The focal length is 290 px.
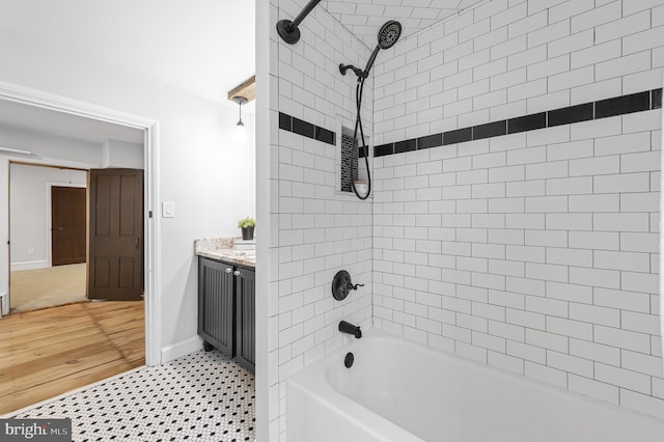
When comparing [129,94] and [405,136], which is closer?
[405,136]

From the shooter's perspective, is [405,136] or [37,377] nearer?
[405,136]

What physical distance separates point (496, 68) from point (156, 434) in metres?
2.60

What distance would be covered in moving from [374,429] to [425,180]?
1219 millimetres

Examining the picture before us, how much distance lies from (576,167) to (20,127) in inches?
225

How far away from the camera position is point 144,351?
2.60 meters

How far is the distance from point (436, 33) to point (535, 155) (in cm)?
87

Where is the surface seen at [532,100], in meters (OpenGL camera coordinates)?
(0.92, 0.55, -1.32)

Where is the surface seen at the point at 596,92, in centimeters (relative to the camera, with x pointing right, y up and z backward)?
(108, 52, -118)

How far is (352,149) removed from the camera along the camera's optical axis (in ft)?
5.48

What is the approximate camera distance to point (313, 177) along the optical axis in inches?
57.7

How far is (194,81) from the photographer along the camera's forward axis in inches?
93.4

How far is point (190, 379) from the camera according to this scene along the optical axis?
214cm

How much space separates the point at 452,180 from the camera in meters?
1.55

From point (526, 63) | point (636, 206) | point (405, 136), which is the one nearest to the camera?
point (636, 206)

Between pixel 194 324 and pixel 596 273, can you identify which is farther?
pixel 194 324

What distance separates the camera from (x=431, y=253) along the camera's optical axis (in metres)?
1.64

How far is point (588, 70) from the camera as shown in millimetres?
1191

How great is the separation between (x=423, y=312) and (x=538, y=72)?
1.32 metres

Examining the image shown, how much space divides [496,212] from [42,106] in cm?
285

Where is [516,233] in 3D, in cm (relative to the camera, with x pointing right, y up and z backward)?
(87, -6, -137)

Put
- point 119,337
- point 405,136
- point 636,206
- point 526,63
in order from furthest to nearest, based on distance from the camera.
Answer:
point 119,337 > point 405,136 > point 526,63 > point 636,206

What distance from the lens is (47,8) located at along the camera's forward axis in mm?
1596
